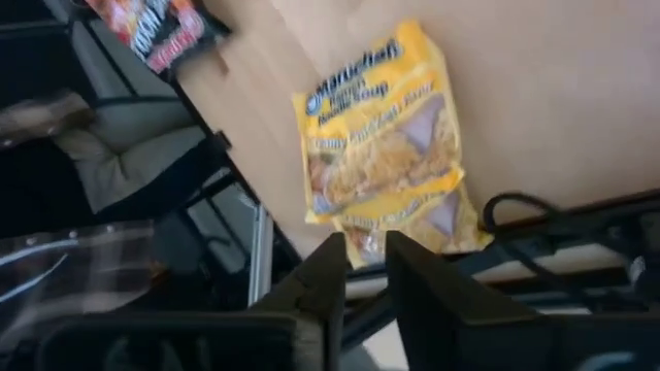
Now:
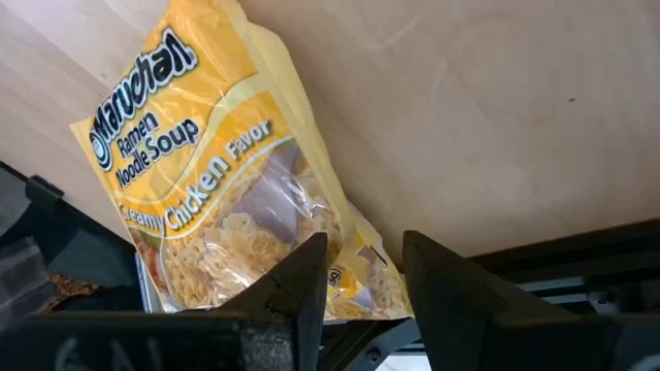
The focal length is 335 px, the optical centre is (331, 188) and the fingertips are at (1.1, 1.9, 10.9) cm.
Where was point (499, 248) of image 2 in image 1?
[565, 206]
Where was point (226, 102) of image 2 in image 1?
[411, 73]
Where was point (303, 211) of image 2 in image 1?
[435, 135]
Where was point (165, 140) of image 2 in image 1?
[366, 93]
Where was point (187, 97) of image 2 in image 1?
[388, 70]
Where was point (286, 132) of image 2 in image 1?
[439, 90]
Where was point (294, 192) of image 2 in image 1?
[433, 124]
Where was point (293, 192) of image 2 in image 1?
[433, 124]
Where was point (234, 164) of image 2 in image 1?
[404, 106]
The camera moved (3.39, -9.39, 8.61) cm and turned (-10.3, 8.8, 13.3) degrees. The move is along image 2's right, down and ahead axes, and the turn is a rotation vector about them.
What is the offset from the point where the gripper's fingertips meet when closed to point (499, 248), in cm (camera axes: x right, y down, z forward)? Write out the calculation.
Match in image 1: (565, 206)
Lens distortion: small
Without the rotation = (565, 206) rotated by (10.3, -8.8, -13.3) degrees = (491, 102)
Parallax in y = 102 - 248 = -146 px
Pixels from centre = 102 - 188 = -86 px
Depth = (focal length * move down - pixels from centre * move ahead) / parallax = (335 * (-9.39) - (-86) * 8.61) / (-146) = (-3145.65 - (-740.46)) / (-146) = -2405.19 / (-146) = 16.5 cm
Right of the camera = (x - centre x) * depth / focal length = (499 - 331) * 16.5 / 335 = 8.3 cm
Down from the camera = (y - centre y) * depth / focal length = (248 - 188) * 16.5 / 335 = 3.0 cm
From the fingertips = (right, down, depth) - fingertips = (8.3, 3.0, 16.5) - (1.1, 1.9, 10.9) = (7.2, 1.1, 5.6) cm
Between the fingers? no
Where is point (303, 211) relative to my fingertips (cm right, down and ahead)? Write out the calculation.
Match in image 1: (435, 135)
Lens distortion: small
Without the rotation = (435, 135) rotated by (10.3, -8.8, -13.3) degrees = (363, 57)
Parallax in y = 57 - 211 = -154 px
Pixels from centre = 57 - 188 = -131 px
Depth = (focal length * move down - pixels from centre * move ahead) / parallax = (335 * (-9.39) - (-131) * 8.61) / (-154) = (-3145.65 - (-1127.91)) / (-154) = -2017.74 / (-154) = 13.1 cm
Right of the camera = (x - centre x) * depth / focal length = (303 - 331) * 13.1 / 335 = -1.1 cm
Down from the camera = (y - centre y) * depth / focal length = (211 - 188) * 13.1 / 335 = 0.9 cm
From the fingertips = (right, down, depth) - fingertips = (-1.1, 0.9, 13.1) - (1.1, 1.9, 10.9) = (-2.2, -1.0, 2.2) cm
Between the fingers? no
